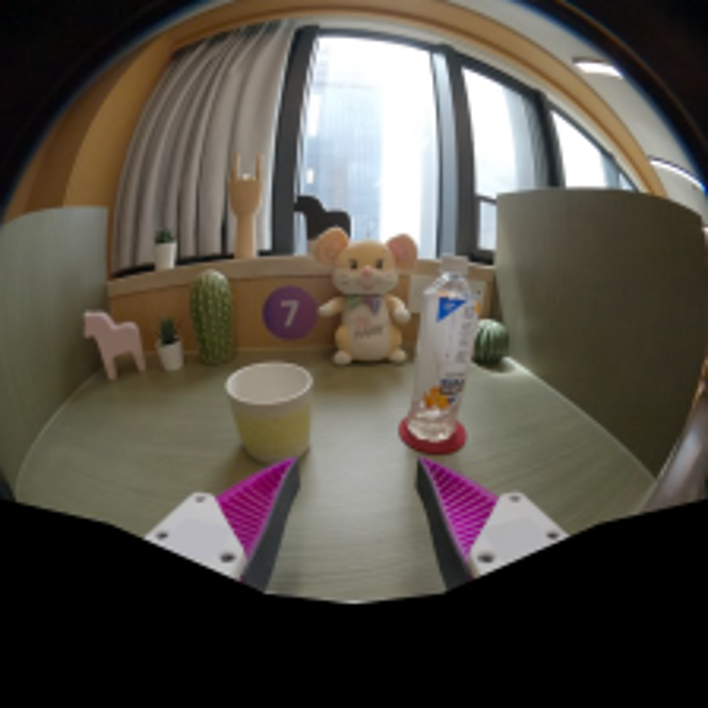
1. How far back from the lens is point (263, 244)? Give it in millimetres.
Depth: 831 millimetres.
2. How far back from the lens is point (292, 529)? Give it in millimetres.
Depth: 202 millimetres.
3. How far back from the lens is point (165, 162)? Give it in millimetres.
Depth: 574 millimetres.
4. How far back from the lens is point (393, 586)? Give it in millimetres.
Depth: 150 millimetres.
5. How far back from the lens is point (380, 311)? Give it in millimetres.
Depth: 511 millimetres.
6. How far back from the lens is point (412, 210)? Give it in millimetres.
Depth: 1139 millimetres.
